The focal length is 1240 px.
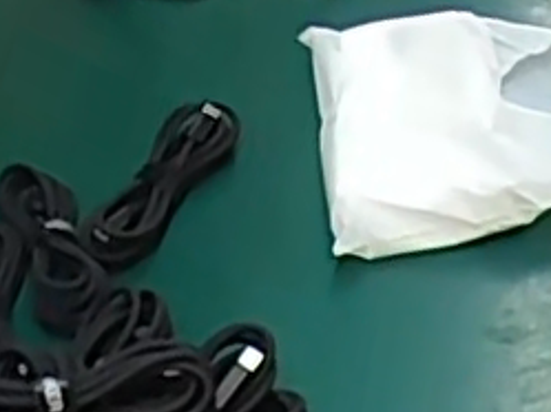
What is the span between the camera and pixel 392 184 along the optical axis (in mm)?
582

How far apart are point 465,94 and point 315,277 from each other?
0.14 meters

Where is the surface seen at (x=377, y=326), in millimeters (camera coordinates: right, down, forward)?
(44, 52, 543)

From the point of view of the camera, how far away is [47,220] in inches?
23.96

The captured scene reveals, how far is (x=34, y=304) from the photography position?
1.868 ft

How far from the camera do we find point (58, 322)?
56.4 cm

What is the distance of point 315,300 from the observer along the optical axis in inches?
21.92

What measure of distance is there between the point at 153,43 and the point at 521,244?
297 millimetres

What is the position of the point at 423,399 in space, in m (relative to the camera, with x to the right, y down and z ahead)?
(0.061, 0.079, 0.513)

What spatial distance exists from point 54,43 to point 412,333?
1.114 feet

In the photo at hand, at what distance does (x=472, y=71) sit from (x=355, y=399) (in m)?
0.23

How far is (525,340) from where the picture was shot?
0.53 meters

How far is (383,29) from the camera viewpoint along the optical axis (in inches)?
27.44

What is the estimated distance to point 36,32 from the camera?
77.4 cm

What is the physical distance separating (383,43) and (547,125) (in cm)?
10.9

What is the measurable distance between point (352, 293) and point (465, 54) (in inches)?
7.00

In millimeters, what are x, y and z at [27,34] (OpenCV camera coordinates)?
(-152, -106, 773)

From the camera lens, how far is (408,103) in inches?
24.71
